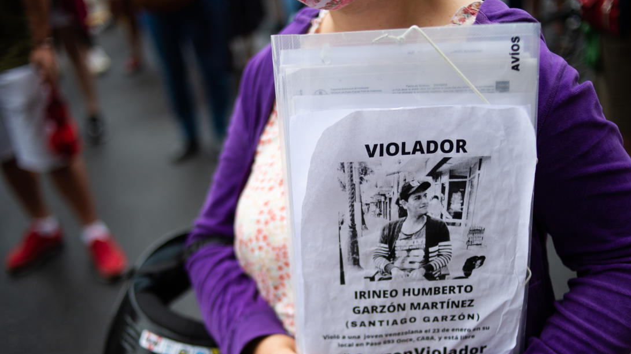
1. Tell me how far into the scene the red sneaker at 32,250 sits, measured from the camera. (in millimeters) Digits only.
2877
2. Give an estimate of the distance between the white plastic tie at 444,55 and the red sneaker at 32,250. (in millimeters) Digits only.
2375
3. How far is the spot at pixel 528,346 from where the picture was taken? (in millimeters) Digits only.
960
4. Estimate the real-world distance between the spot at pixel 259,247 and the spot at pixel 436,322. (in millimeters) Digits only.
246
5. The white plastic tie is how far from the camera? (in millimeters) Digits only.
831
